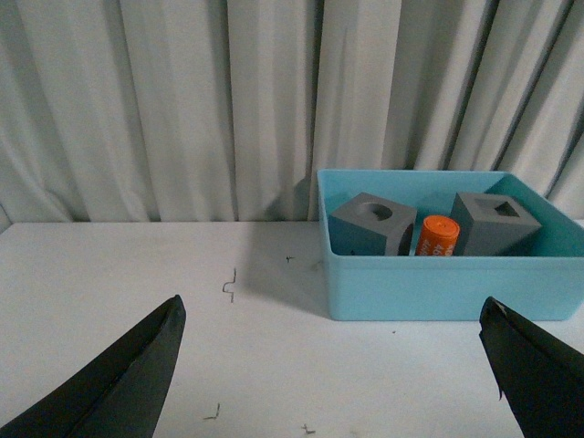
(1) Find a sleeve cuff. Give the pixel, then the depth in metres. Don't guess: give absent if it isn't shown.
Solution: absent
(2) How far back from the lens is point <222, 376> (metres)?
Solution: 0.377 meters
